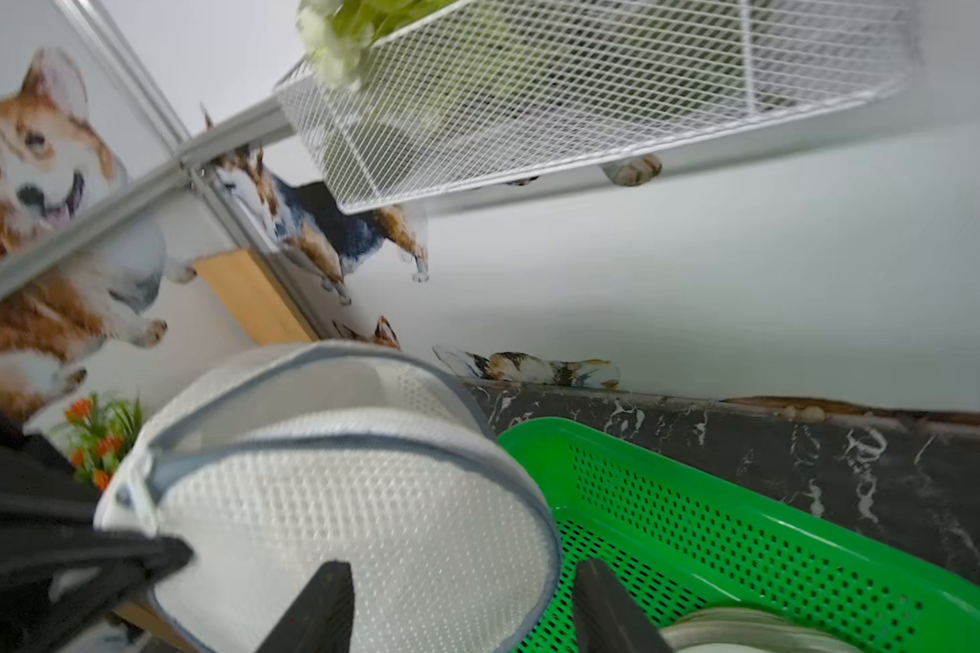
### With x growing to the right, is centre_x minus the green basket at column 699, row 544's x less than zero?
yes

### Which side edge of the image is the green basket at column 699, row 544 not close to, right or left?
left

